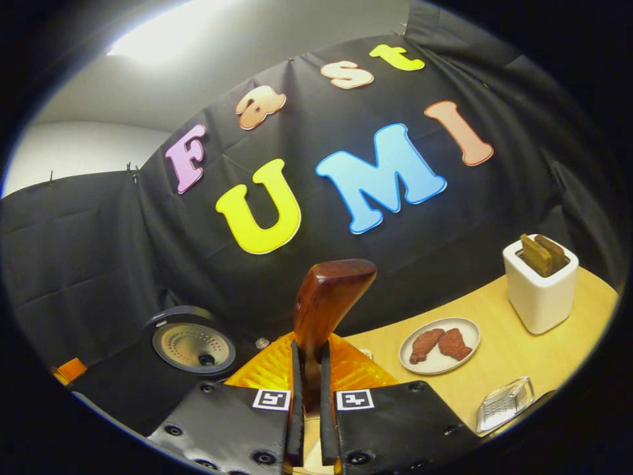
Q1. Length of the straight line joining the spoon handle at pixel (330, 297) and the cooker lid at pixel (194, 346)? Reply in plain English.
A1. Straight-line distance, the spoon handle at pixel (330, 297) to the cooker lid at pixel (194, 346): 49.0 cm.

Q2. depth of the plate at pixel (440, 359)
Answer in a sentence.
A2. From the lens, the plate at pixel (440, 359) is about 34.8 cm away.

Q3. Please determine how far apart the plate at pixel (440, 359) and the surface at (289, 150) are. Answer in a sentence.
A3. The segment joining the plate at pixel (440, 359) and the surface at (289, 150) has a length of 87.5 cm.

Q4. Looking at this photo, what's the depth of the spoon handle at pixel (330, 297)? Answer in a sentence.
A4. The camera is separated from the spoon handle at pixel (330, 297) by 8.5 cm.

Q5. What depth does the camera see the surface at (180, 198) at? Answer in a sentence.
A5. The range from the camera to the surface at (180, 198) is 85.1 cm.

